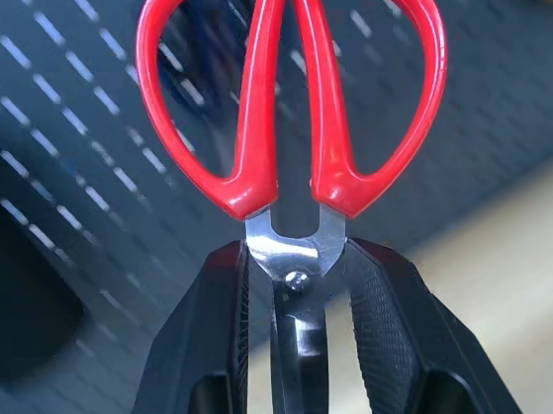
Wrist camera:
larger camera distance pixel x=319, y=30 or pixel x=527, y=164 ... pixel x=527, y=164
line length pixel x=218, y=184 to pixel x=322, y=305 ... 4 centimetres
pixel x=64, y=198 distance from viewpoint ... 25 centimetres
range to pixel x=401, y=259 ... 9 centimetres
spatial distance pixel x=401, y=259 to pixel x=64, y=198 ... 23 centimetres
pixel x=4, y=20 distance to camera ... 21 centimetres
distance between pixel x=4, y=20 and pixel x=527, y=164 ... 40 centimetres
